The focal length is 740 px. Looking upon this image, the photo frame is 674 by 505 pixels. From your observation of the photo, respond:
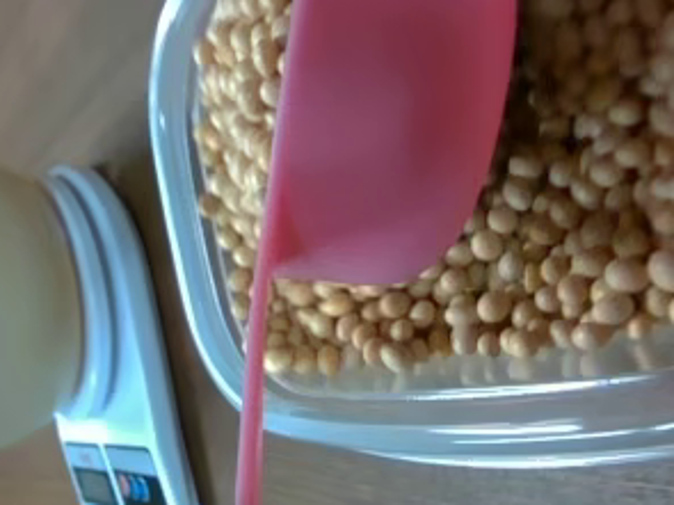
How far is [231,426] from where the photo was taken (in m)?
0.331

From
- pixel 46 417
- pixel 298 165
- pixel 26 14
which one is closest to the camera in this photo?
pixel 298 165

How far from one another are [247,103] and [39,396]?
0.750 ft

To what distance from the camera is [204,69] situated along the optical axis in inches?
7.39

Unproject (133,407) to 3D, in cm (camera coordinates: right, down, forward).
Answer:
(-10.3, 7.9, 36.2)

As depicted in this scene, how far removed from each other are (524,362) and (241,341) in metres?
0.077

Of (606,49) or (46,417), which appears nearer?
(606,49)

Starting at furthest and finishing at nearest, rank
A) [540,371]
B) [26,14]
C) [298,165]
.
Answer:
[26,14] > [540,371] > [298,165]

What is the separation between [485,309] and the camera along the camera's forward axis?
14.9 cm

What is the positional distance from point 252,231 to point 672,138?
0.299ft

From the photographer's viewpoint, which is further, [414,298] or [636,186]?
[414,298]

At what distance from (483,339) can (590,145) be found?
0.134 feet

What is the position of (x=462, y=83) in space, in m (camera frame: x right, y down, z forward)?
(0.019, -0.026, 0.117)

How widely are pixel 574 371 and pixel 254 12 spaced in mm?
102

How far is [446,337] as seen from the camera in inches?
6.08

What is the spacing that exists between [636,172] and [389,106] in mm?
51

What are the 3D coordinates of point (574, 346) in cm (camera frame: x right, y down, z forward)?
(4.1, 1.7, 13.6)

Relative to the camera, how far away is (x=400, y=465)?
0.813 ft

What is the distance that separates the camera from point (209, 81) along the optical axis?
0.616ft

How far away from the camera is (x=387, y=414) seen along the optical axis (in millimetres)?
145

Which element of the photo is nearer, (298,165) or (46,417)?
(298,165)

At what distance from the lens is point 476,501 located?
0.223 m

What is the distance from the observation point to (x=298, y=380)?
0.566ft
